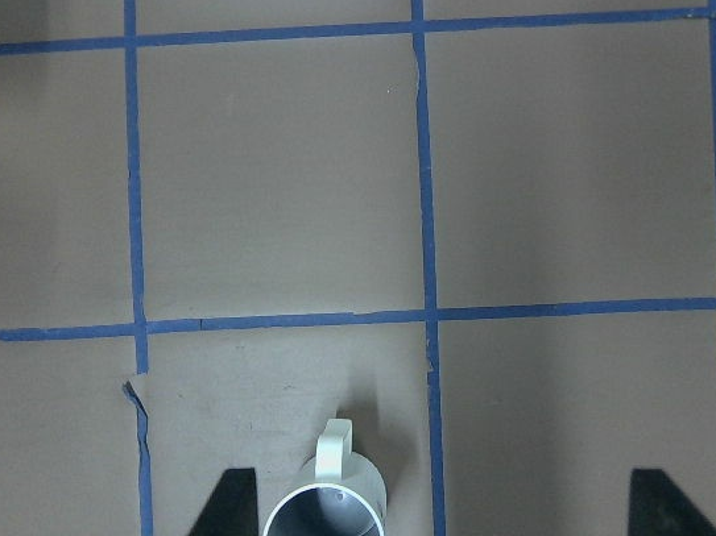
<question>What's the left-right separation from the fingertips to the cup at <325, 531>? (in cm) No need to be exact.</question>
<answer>7 cm left.</answer>
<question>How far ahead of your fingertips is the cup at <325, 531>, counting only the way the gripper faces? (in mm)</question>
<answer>Roughly 311 mm.</answer>
